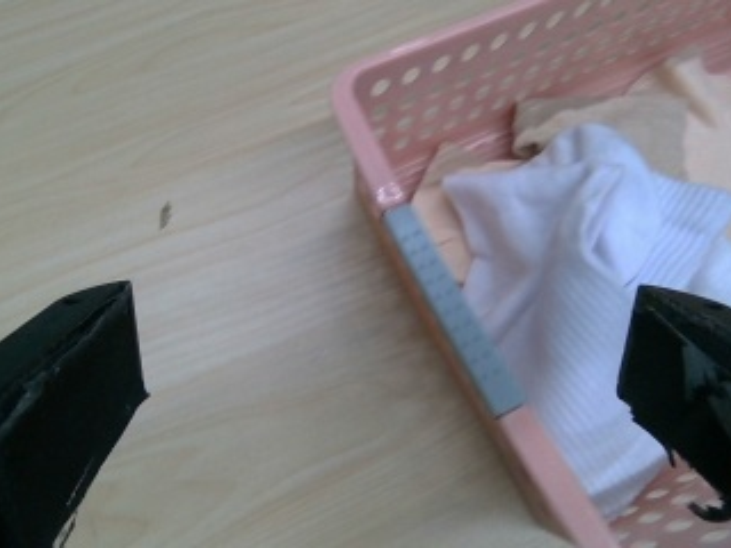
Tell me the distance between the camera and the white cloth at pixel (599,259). about 9 inches
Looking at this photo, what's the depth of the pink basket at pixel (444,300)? about 7 inches
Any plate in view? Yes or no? no
